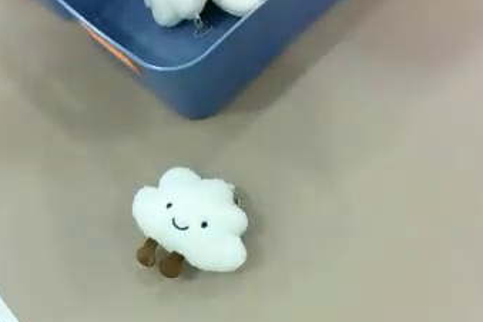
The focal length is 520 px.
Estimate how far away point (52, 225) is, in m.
0.462
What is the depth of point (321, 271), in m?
0.412
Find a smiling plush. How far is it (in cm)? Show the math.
Location: (190, 215)
Edges: (138, 225), (246, 215)
Size in the image = sqrt((246 - 138)**2 + (225 - 215)**2) = 108 px
Actual size ~ 8.8 cm
Distance from the camera = focal length * actual size / size in the image = 520 * 8.8 / 108 = 42.4 cm
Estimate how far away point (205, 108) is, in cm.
45.4
